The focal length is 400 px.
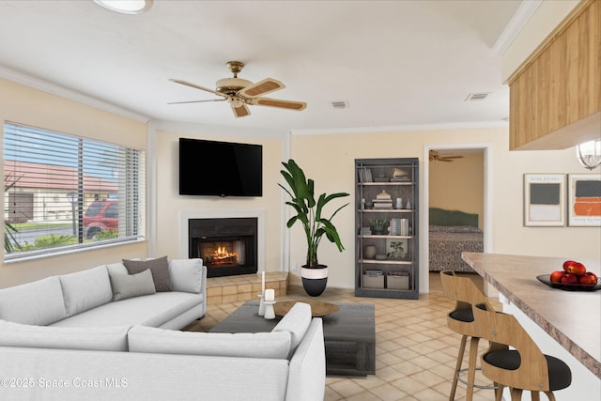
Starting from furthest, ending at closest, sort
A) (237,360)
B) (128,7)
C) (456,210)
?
(456,210) > (128,7) > (237,360)

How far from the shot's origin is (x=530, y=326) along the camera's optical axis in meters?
2.52

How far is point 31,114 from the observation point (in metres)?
3.86

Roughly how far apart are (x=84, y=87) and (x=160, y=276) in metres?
2.08

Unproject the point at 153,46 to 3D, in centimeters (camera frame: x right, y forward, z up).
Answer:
(-111, 303, 116)

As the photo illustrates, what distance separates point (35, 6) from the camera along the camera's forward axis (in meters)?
2.44

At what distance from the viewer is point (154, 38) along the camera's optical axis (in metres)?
2.88

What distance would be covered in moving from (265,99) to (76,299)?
2267 mm

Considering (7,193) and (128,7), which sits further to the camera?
(7,193)

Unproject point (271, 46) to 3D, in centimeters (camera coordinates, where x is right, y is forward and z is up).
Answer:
(-21, 301, 115)

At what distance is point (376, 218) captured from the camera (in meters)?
6.19

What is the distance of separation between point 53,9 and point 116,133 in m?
2.66

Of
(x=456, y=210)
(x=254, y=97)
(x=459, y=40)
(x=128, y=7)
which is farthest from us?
(x=456, y=210)

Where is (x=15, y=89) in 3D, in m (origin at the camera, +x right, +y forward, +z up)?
(-2.62, 3.70, 1.02)

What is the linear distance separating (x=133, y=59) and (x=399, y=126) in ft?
12.7

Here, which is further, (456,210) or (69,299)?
(456,210)

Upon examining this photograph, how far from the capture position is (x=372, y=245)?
6.15m

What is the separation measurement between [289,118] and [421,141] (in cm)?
198

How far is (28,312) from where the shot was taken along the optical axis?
2.79m

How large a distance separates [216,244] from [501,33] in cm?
468

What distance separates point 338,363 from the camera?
327 centimetres

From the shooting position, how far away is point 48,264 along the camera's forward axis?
4.04 m

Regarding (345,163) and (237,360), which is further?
(345,163)
